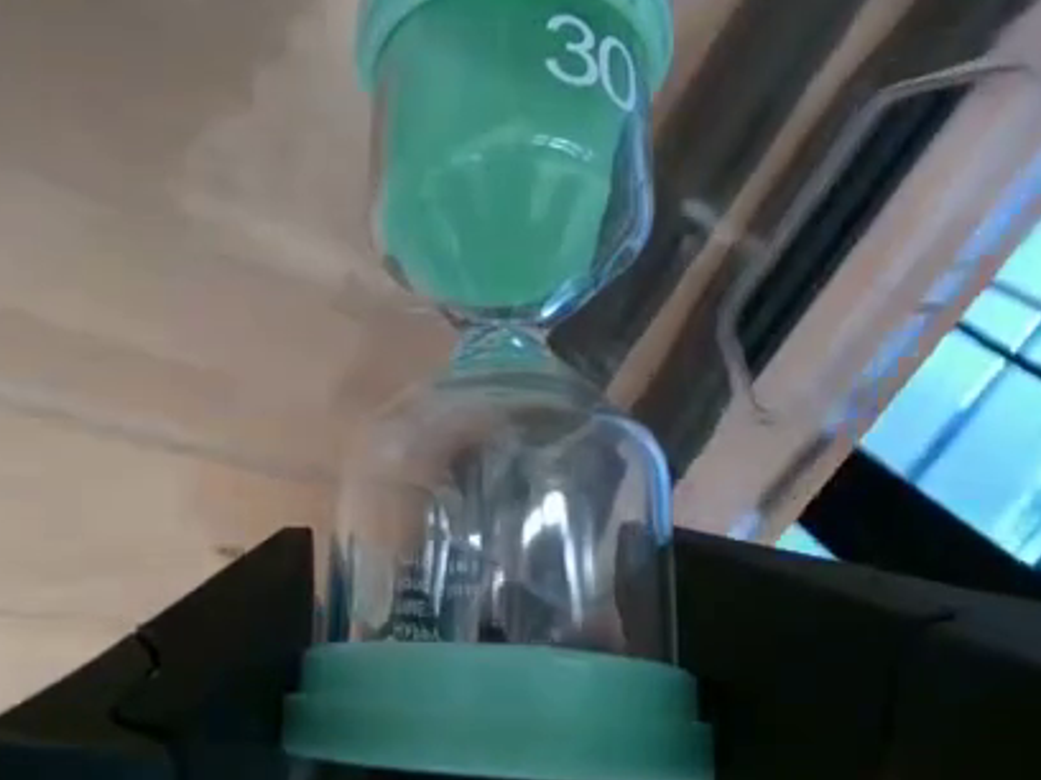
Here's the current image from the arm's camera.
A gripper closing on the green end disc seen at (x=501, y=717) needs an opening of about 11 mm.
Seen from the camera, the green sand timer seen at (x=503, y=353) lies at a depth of 94 mm.
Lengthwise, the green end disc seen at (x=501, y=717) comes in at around 40 mm.
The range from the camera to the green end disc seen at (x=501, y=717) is 72 mm.
